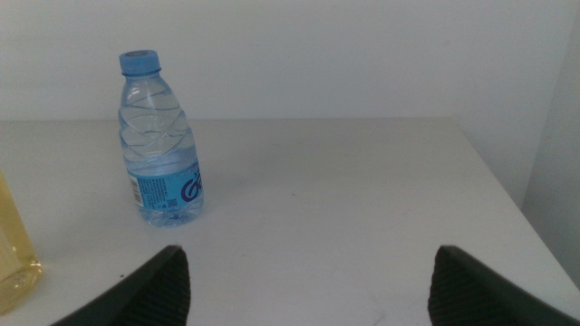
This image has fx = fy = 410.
The side of the gripper that the blue cap at (x=140, y=62) is on is the left.
The side of the gripper that the yellow tea bottle at (x=21, y=268) is on is the left.
Judging by the wrist camera, the tool tip reaches alignment with the blue cap at (x=140, y=62) by moving up.
To be level with the blue cap at (x=140, y=62), the gripper must still advance 0.244 meters.
